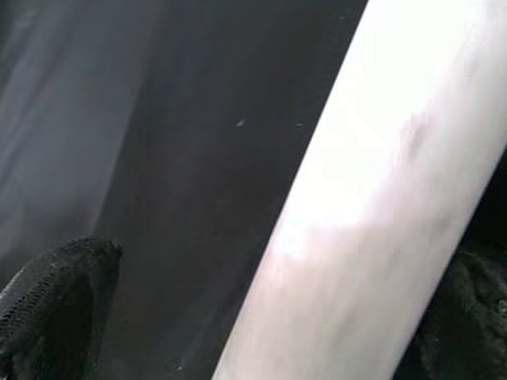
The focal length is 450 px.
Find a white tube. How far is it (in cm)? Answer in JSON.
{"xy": [465, 18], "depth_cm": 6.7}
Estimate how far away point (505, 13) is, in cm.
6.6
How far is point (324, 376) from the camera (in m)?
0.08
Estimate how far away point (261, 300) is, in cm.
8.4
